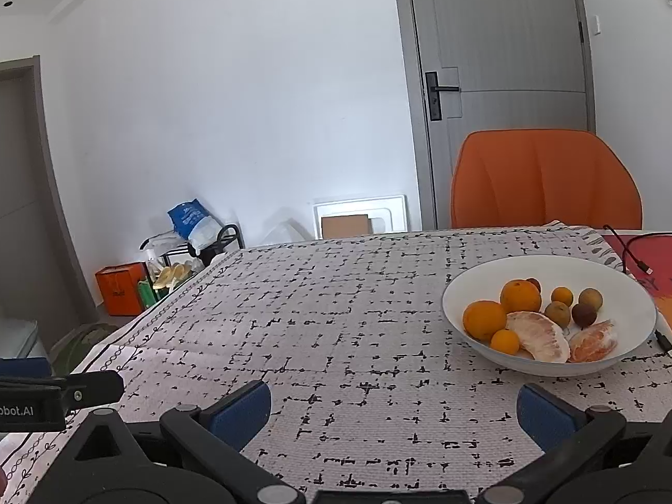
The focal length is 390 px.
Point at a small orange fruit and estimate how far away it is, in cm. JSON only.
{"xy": [485, 318], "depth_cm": 32.7}
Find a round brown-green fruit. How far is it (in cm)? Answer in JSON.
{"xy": [591, 297], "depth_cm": 35.0}
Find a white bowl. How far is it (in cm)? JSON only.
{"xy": [628, 304], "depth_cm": 32.6}
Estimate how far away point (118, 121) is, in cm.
178.6
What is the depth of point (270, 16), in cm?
149.2
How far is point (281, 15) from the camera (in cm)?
148.5
